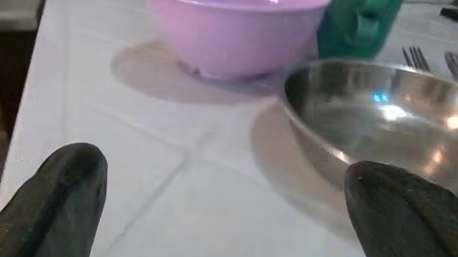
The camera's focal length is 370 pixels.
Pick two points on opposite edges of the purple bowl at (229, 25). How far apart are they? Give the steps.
Real size ≈ 11.5 cm
Opposite edges: (157, 25), (318, 25)
Size in the image = 318 - 157 = 161 px
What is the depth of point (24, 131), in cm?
21.2
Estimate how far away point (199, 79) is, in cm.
29.0
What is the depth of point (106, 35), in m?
0.36
